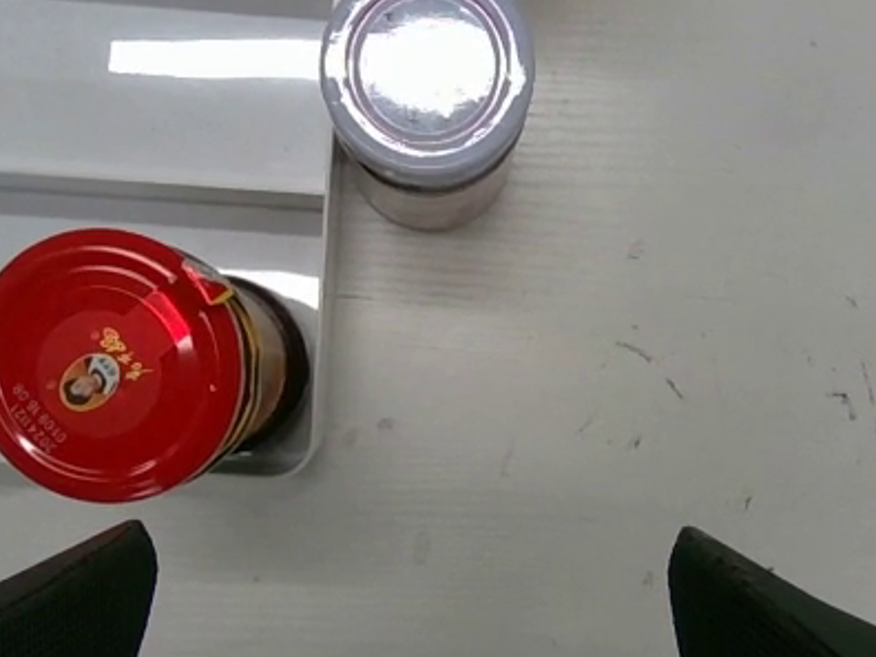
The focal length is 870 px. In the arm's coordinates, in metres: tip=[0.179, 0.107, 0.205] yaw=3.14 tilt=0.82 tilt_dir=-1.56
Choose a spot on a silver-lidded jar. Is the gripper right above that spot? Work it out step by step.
Silver-lidded jar: at (428, 45)
Where the gripper would land: (436, 460)
Offset right in the picture ≈ 0.000 m
Offset up in the picture ≈ 0.123 m
Picture right, in the arm's axes = (cos(yaw), sin(yaw)) = (cos(3.14), sin(3.14)) = (-1.000, 0.002)
Picture up, in the arm's axes = (-sin(yaw), cos(yaw)) = (-0.002, -1.000)
Move = offset right × picture right + offset up × picture up = 0.000 × (-1.000, 0.002) + 0.123 × (-0.002, -1.000) = (0.000, -0.123) m
Target = tip + move = (0.179, 0.107) + (0.000, -0.123) = (0.179, -0.016) m
Length of the move = √(0.000² + (-0.123)²) = 0.123 m
Lined up (within 0.02 m)? 0.123 ≥ 0.02, so no
